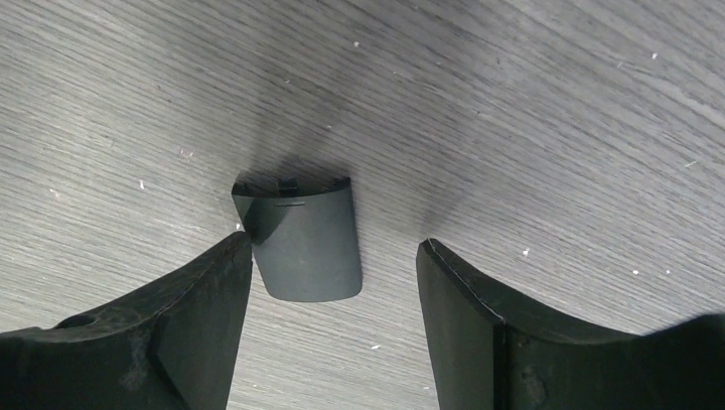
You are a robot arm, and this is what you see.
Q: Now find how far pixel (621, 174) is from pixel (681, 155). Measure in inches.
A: Roughly 0.6 in.
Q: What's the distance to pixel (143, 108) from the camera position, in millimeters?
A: Roughly 122 mm.
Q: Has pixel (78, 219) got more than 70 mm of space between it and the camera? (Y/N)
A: Y.
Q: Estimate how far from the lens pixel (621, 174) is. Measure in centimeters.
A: Roughly 13.7 cm.
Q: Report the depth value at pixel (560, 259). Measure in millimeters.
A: Roughly 164 mm.
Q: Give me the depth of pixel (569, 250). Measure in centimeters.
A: Roughly 16.1 cm.
